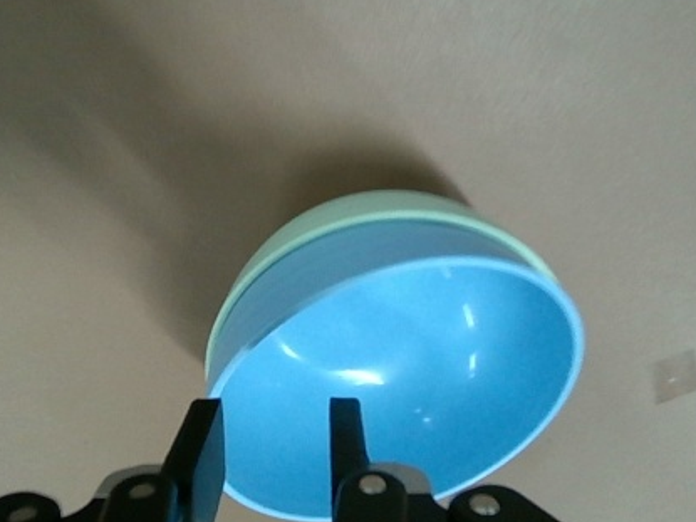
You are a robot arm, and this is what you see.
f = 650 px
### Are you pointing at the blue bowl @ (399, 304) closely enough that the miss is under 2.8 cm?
no

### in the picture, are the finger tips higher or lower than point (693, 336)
Lower.

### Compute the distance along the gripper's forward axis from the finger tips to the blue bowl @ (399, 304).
About 10.6 cm.

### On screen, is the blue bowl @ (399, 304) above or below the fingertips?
Above.

